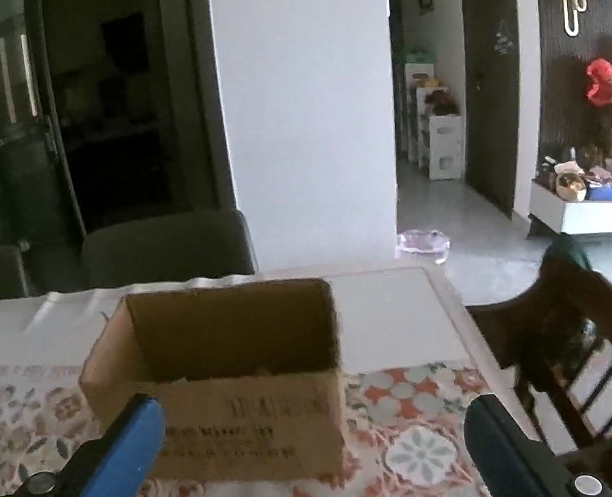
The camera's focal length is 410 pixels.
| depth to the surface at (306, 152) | 144.3 cm |
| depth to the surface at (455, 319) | 58.1 cm |
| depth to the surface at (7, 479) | 35.4 cm |
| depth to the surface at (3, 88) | 134.7 cm |
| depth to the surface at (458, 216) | 283.0 cm |
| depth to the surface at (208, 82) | 131.0 cm |
